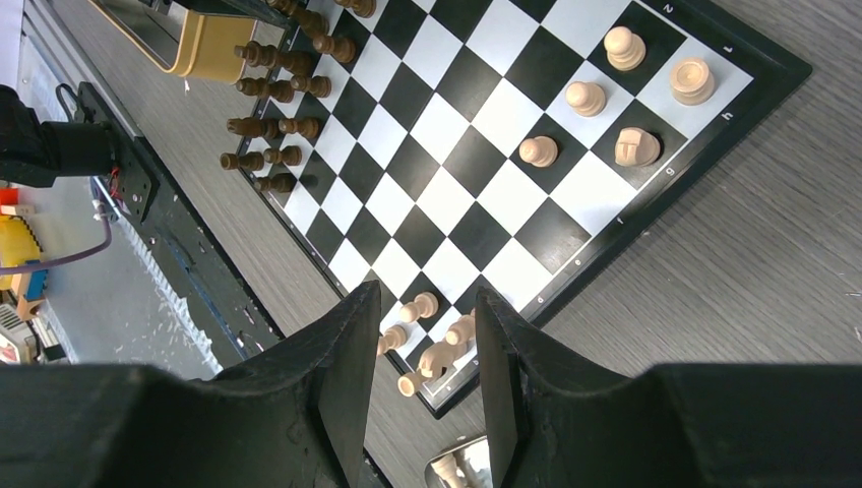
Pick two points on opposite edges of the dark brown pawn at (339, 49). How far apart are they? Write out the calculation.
Actual size ≈ 2.9 cm
Endpoints: (313, 46), (356, 52)
Size in pixels = √((356 - 313)² + (52 - 46)²) = 43 px
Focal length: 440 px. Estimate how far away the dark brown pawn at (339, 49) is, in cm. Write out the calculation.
Distance = focal length · actual size / size in pixels = 440 · 2.9 / 43 = 29.7 cm
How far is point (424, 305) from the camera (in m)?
0.288
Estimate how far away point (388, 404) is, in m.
0.357
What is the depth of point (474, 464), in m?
0.314
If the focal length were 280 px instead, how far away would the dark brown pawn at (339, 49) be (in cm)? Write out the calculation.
Distance = focal length · actual size / size in pixels = 280 · 2.9 / 43 = 18.9 cm
